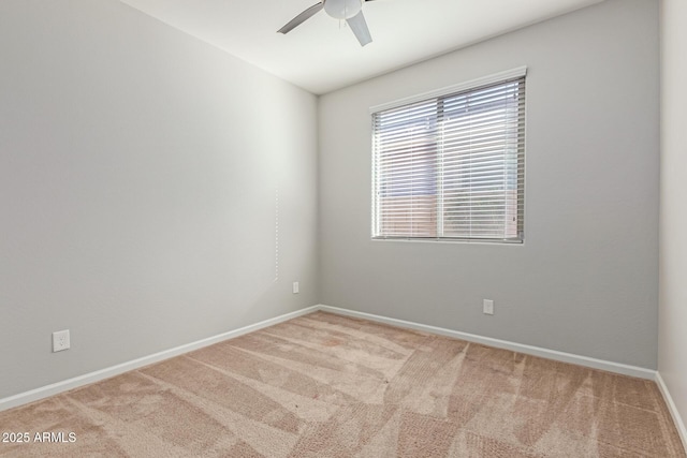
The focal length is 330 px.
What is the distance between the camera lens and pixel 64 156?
2.07m

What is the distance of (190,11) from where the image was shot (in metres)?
2.40

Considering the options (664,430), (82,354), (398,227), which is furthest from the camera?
(398,227)

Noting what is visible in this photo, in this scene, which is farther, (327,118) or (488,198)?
(327,118)

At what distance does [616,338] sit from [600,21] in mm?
2179

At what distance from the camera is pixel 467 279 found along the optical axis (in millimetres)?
2916

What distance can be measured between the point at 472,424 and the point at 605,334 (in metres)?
1.33

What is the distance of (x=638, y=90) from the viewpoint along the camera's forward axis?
218cm

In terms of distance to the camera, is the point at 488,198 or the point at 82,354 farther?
the point at 488,198

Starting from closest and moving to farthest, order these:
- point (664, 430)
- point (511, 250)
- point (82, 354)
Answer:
point (664, 430) < point (82, 354) < point (511, 250)

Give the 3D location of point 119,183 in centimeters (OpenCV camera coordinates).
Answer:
(-155, -31, 232)

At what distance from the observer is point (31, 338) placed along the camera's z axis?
1.96 meters

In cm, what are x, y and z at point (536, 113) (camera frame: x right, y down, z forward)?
(148, -89, 256)

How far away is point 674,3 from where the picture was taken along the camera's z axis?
1.75 meters

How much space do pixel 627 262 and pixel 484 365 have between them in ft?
3.87

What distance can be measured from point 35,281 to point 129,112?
124 centimetres

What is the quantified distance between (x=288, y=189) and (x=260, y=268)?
2.98 ft

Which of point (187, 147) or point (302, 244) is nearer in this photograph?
point (187, 147)

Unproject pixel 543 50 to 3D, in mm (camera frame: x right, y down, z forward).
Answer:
(1515, -1348, 2525)

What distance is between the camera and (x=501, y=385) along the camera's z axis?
2115mm

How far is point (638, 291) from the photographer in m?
2.20

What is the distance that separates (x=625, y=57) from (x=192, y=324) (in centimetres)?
371

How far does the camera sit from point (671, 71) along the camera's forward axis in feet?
6.02
